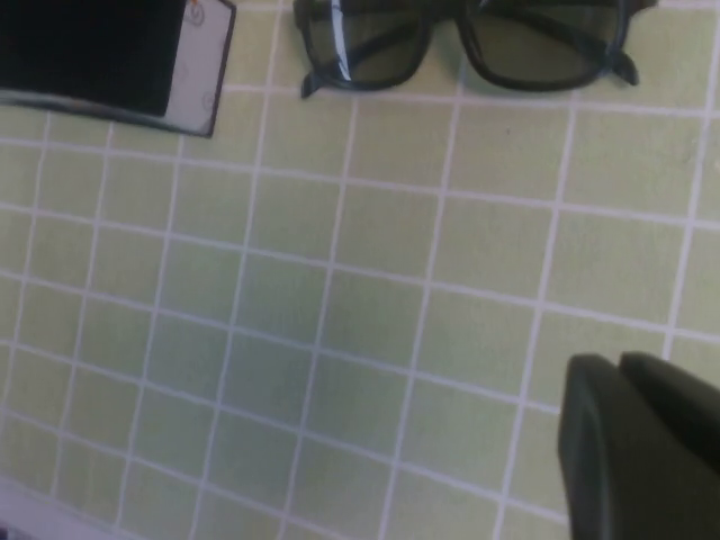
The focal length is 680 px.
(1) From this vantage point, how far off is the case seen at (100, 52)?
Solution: 326 mm
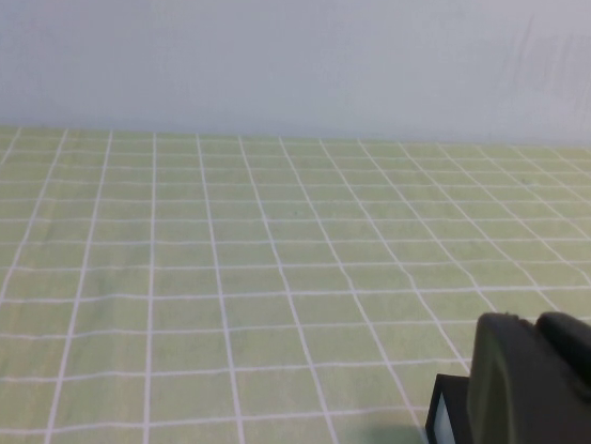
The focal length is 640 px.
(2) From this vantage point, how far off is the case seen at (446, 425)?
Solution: 327 mm
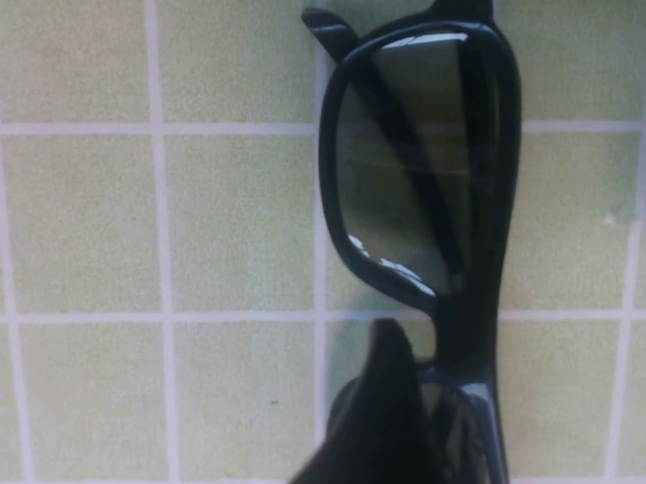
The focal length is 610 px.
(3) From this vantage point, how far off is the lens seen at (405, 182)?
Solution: 151 mm
